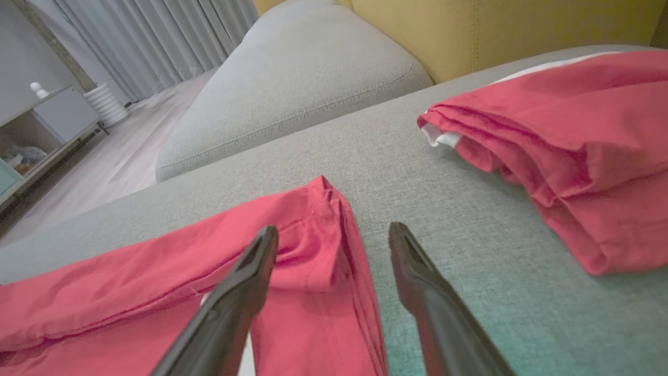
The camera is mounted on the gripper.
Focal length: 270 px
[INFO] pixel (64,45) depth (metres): 2.543
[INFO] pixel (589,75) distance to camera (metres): 0.150
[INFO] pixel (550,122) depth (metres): 0.119
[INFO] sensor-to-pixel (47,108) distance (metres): 2.037
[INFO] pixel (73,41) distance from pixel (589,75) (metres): 4.137
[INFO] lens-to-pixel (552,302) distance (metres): 0.105
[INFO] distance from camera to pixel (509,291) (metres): 0.113
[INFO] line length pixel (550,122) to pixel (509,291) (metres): 0.075
